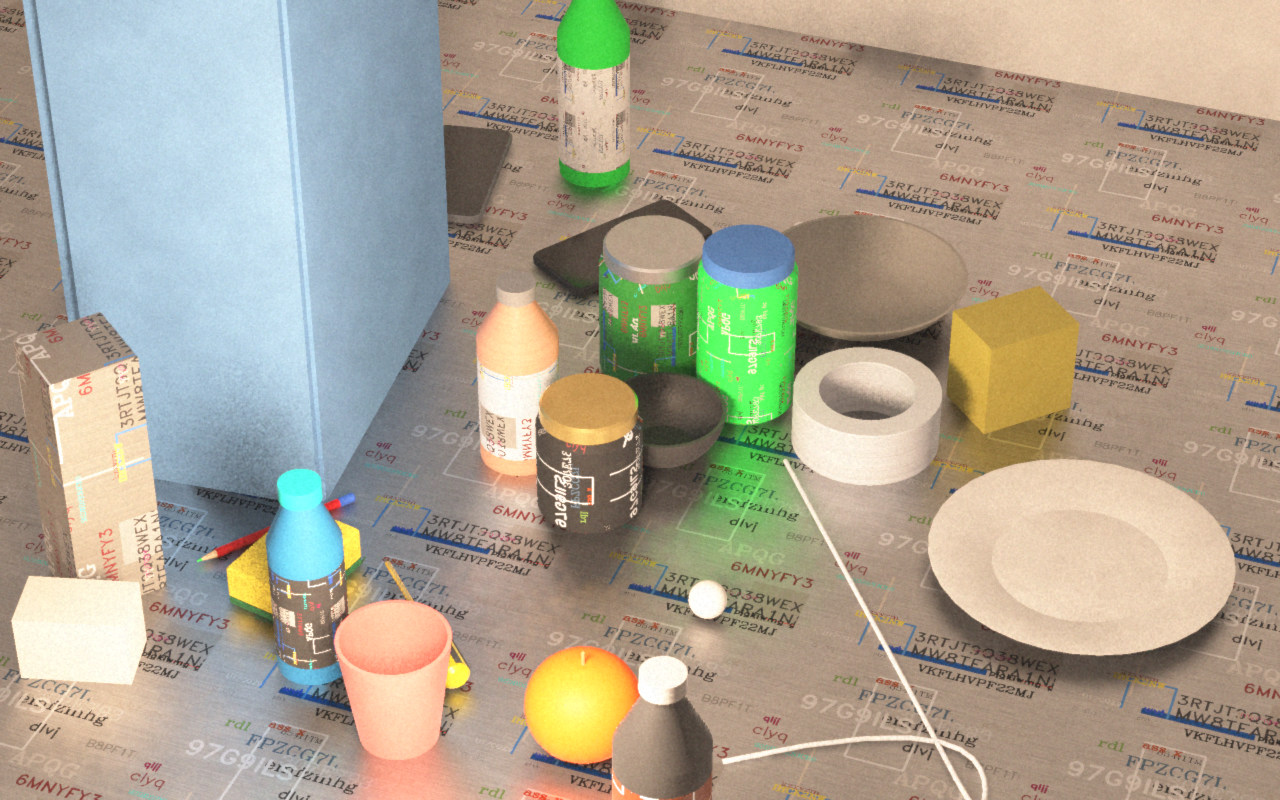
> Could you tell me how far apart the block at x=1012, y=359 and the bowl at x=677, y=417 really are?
~0.27 m
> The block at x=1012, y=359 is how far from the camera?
Somewhere near 2.26 m.
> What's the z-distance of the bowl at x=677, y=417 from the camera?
Looks like 2.30 m.
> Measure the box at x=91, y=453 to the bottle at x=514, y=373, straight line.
Estimated: 0.33 m.
